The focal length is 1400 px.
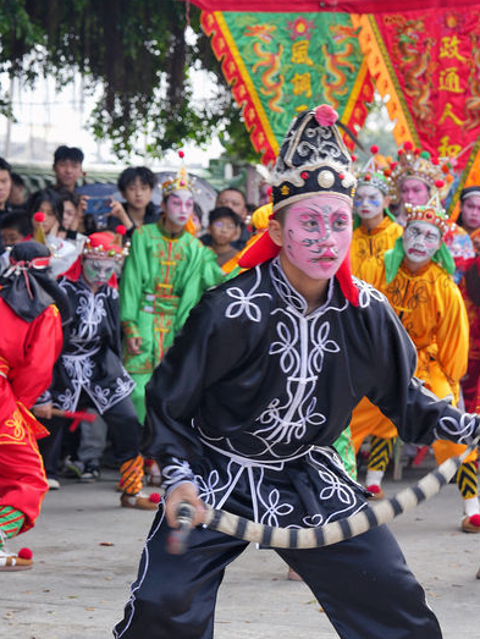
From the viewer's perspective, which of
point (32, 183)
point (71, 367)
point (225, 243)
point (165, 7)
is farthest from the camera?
point (32, 183)

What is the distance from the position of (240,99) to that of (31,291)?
394 cm

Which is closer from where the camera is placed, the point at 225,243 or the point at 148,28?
the point at 225,243

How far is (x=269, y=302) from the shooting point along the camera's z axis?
3484 millimetres

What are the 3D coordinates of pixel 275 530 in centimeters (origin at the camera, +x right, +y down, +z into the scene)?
(8, 50, 332)

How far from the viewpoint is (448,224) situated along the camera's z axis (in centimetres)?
734

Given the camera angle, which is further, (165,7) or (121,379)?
(165,7)

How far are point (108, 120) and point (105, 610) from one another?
7.73 meters

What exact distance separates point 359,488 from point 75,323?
447 cm

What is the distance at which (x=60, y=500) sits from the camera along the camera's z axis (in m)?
8.16

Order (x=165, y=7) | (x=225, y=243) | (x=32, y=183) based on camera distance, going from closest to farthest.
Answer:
(x=225, y=243)
(x=165, y=7)
(x=32, y=183)

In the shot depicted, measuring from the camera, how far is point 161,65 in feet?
40.9

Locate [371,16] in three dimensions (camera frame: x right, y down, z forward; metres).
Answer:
(0.93, -2.13, 9.93)

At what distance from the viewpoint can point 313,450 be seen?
362 centimetres

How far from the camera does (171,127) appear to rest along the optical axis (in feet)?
41.7

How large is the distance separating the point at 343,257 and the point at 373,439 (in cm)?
454

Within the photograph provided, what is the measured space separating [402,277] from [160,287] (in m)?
1.92

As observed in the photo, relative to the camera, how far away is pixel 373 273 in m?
7.62

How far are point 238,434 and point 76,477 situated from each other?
5699 mm

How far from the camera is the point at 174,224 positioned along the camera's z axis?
28.1ft

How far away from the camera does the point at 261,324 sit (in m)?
3.44

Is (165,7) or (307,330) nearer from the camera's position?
(307,330)

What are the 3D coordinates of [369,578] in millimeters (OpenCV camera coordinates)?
(316, 632, 3407)
